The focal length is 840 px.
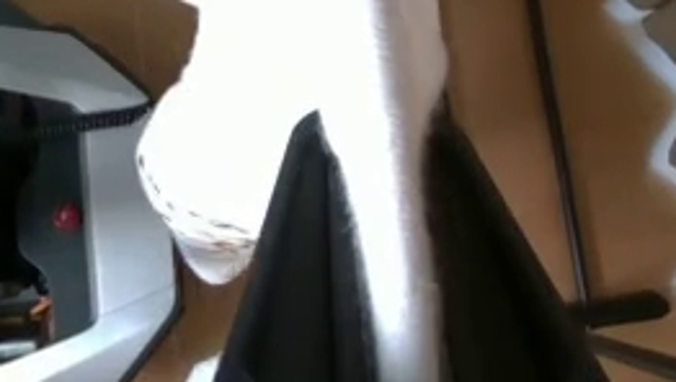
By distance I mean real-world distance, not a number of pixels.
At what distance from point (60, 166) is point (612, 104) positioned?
81.9 cm

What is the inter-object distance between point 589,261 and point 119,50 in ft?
2.524

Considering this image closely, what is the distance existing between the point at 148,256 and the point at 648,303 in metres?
0.737

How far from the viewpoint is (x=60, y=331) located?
3.182 feet

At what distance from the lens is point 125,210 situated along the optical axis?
97.2 cm

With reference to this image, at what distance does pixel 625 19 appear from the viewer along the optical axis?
129.2 cm

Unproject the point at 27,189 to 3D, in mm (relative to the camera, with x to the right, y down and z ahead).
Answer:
(-378, -2, 994)

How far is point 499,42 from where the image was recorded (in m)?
1.271

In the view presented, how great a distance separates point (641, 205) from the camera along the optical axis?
1.274 metres

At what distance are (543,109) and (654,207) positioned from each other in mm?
226

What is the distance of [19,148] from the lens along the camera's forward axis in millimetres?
997

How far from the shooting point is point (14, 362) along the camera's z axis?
1.014 metres

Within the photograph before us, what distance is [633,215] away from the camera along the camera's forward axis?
1271 mm

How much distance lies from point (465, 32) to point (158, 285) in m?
0.615

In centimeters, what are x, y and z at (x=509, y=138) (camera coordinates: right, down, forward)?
(25.9, -8.1, 126.0)

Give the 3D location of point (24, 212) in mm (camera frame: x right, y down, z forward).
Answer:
(-381, 27, 994)

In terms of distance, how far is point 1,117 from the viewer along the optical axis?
3.226 ft
